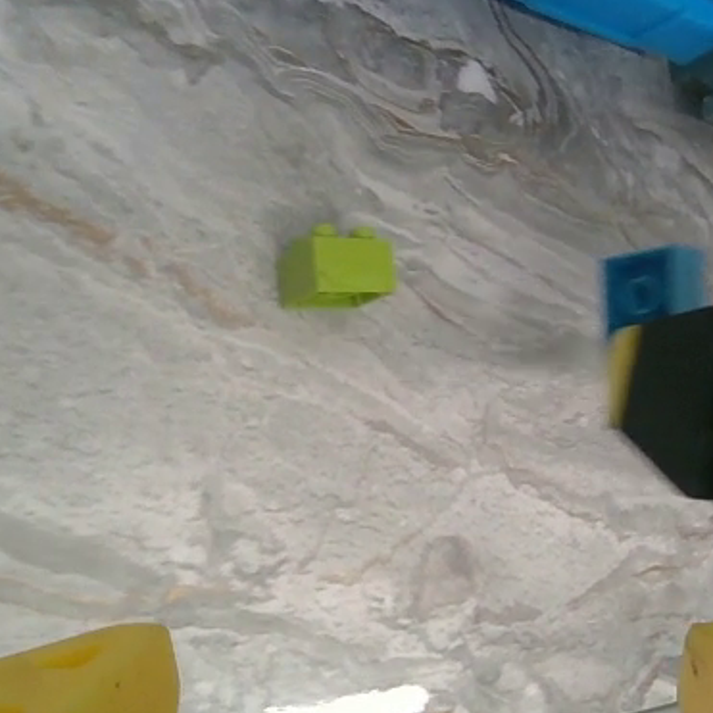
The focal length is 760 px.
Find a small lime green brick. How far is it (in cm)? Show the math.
Pixel: (327, 270)
Edges: (277, 266), (393, 266)
Size in pixels = 393 - 277 = 116 px
Actual size ≈ 4.2 cm
Distance from the camera = focal length · actual size / size in pixels = 760 · 4.2 / 116 = 27.5 cm
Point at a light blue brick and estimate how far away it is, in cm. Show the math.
Pixel: (652, 283)
Edges: (604, 298), (702, 279)
Size in pixels = √((702 - 604)² + (298 - 279)²) = 100 px
Actual size ≈ 3.5 cm
Distance from the camera = focal length · actual size / size in pixels = 760 · 3.5 / 100 = 26.6 cm
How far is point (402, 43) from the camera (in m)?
0.323
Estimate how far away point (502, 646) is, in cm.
31.8
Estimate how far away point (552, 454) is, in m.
0.345
